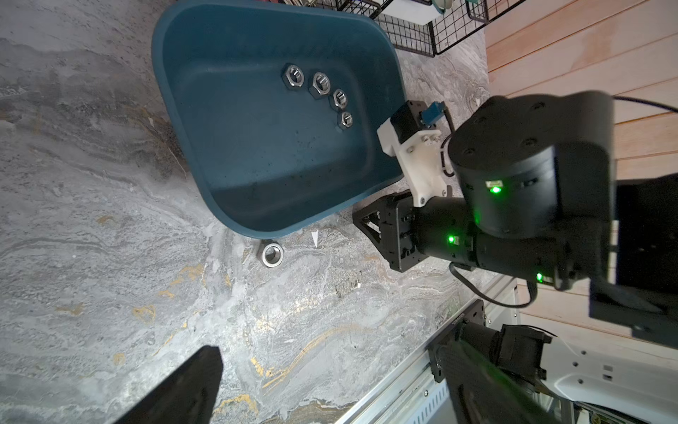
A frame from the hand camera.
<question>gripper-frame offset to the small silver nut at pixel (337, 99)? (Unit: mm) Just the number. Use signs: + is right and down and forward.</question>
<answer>[6, -77, 261]</answer>
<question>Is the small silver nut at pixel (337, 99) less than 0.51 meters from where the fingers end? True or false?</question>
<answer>True.</answer>
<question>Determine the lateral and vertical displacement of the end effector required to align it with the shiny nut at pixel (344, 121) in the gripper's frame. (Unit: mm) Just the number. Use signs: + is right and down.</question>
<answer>[15, -53]</answer>
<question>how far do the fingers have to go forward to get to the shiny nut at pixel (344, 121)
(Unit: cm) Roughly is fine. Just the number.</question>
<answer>25</answer>
